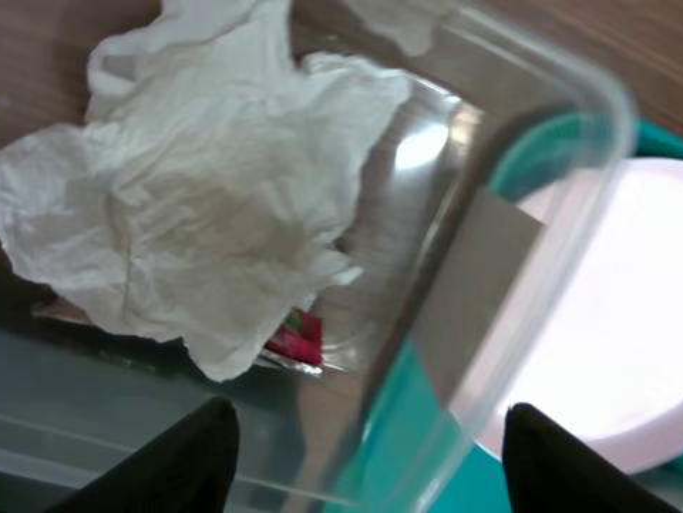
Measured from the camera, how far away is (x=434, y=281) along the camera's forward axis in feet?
0.771

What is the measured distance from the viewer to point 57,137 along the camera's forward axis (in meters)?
0.182

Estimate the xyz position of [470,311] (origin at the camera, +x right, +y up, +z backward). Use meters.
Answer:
(0.051, -0.022, -0.180)

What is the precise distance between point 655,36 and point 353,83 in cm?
14.7

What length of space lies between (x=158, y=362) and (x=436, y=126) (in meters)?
0.187

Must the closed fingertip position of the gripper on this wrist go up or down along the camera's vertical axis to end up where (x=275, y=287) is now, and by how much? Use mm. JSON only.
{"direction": "up", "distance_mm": 21}

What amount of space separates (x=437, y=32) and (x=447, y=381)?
0.153 meters

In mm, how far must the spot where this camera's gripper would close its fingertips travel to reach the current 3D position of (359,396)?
180

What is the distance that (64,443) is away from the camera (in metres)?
0.172

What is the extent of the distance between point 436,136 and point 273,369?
154 mm

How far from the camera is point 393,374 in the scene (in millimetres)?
259

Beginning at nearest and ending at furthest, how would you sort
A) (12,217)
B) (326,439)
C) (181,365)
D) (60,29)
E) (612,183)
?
(612,183)
(12,217)
(60,29)
(181,365)
(326,439)

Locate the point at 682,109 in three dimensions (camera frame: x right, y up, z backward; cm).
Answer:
(17.1, 7.4, -21.8)

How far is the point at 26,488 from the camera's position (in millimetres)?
278

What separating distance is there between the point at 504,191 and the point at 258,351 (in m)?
0.135

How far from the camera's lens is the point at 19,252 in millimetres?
188

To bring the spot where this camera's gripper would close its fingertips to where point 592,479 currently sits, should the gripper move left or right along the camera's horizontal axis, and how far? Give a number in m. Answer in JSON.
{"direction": "right", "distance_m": 0.029}

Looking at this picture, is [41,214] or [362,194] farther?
[362,194]

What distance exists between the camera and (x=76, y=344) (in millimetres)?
245

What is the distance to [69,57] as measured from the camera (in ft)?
0.690

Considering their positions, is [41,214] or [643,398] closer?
[41,214]

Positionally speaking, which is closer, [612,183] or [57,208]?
[612,183]

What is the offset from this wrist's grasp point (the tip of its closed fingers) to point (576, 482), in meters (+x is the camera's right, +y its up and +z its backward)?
(0.027, 0.002, 0.033)

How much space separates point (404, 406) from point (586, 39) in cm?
21.0

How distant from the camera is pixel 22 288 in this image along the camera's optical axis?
245mm

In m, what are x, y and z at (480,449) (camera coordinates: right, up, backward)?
(0.088, -0.121, -0.284)

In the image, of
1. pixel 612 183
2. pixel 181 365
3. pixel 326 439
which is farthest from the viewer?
pixel 326 439
